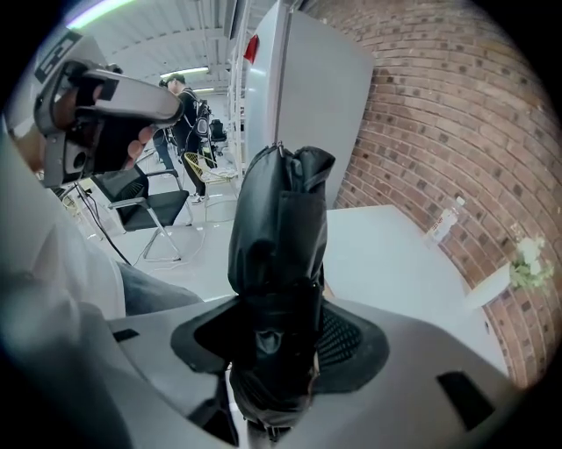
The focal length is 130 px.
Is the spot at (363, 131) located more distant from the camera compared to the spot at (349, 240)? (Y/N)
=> Y
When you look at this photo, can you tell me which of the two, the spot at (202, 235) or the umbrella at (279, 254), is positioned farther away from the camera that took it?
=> The spot at (202, 235) is the farther one.
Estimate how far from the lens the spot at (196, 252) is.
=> Close to 1107 millimeters.
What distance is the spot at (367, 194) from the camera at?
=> Somewhere near 704 millimeters.
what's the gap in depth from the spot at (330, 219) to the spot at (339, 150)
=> It's 220 millimeters deeper.
